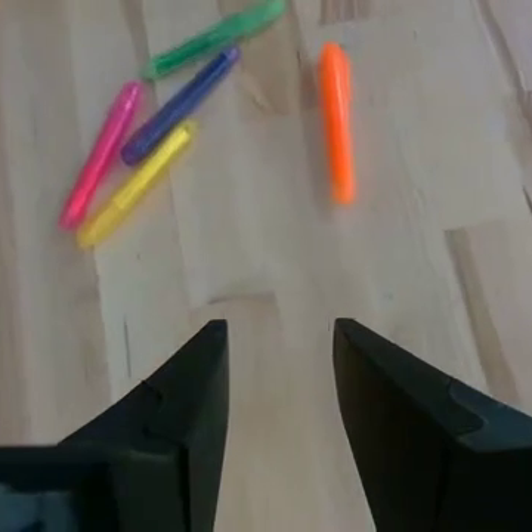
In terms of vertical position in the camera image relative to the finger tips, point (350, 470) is further down.
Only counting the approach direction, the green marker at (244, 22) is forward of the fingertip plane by 20.5cm.
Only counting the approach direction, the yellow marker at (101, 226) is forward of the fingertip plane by 15.0cm.
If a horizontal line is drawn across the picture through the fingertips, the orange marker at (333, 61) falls above it.
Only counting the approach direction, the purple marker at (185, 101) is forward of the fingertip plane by 18.3cm.
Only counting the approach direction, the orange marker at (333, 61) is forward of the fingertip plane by 18.4cm.
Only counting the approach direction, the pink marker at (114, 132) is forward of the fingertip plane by 17.6cm.
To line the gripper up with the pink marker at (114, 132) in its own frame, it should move 8.2cm to the left and 3.0cm up.
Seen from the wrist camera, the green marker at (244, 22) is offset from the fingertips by 1.0cm to the left.
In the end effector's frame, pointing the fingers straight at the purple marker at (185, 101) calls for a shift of 4.3cm to the left and 4.6cm up.
